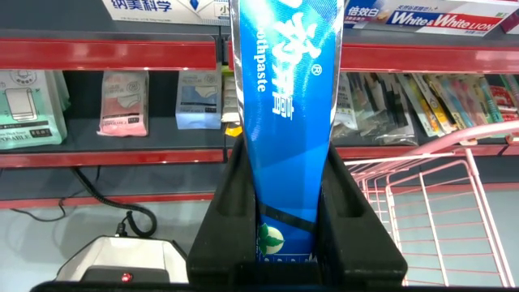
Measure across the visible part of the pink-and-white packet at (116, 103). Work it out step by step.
Real size ≈ 11.9 cm
Endpoints: (101, 103), (146, 104)
Size in pixels = √((146 - 101)² + (104 - 103)²) = 45 px
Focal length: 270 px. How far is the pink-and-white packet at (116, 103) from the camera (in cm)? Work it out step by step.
Distance from the camera = focal length · real size / size in pixels = 270 · 11.9 / 45 = 71.4 cm
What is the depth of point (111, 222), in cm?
108.9
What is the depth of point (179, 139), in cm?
71.8
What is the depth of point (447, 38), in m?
0.373
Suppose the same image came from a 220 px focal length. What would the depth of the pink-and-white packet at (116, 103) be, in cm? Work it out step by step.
Distance from the camera = focal length · real size / size in pixels = 220 · 11.9 / 45 = 58.2 cm
